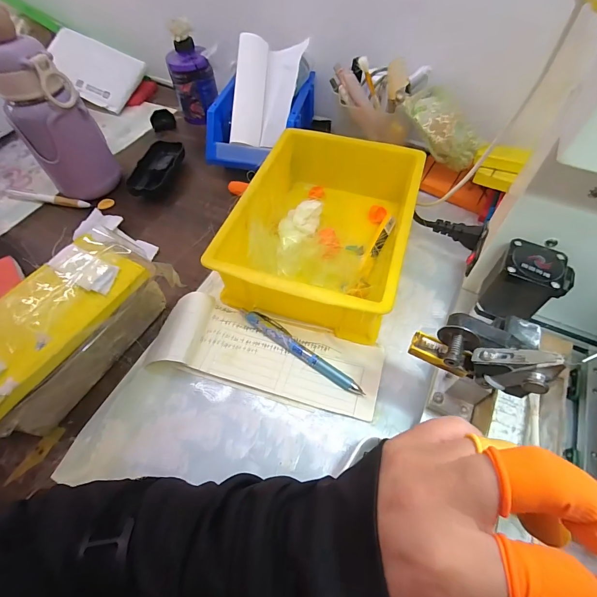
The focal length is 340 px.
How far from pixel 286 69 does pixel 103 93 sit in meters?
0.36

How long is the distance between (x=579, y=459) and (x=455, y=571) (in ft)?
0.73

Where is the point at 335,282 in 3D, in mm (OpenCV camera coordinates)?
(41, -17, 380)

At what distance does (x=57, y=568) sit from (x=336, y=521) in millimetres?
140

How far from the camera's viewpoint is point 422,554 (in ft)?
0.35

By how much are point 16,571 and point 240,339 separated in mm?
219

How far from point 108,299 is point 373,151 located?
34.9 centimetres

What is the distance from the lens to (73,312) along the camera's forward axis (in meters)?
0.27

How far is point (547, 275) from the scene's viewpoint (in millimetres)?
257

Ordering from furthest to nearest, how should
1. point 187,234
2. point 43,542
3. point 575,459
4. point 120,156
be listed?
point 120,156
point 187,234
point 575,459
point 43,542

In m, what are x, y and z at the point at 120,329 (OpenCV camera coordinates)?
(-0.167, 0.029, 0.323)

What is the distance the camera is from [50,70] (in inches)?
14.57

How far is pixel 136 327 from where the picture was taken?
0.34 metres

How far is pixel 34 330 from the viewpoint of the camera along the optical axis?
25.7 centimetres

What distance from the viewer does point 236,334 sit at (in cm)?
34.9

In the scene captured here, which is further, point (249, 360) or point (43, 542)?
point (249, 360)

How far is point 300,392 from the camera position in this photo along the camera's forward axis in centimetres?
31.7

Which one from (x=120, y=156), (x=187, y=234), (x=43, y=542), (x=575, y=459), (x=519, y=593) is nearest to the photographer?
(x=519, y=593)

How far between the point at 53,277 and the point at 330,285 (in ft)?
0.84

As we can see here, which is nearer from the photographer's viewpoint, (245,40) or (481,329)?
(481,329)

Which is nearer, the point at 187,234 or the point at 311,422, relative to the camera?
the point at 311,422

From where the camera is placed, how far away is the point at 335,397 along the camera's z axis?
314 millimetres

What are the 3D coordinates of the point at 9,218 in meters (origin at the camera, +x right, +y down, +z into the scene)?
(-0.399, -0.111, 0.474)
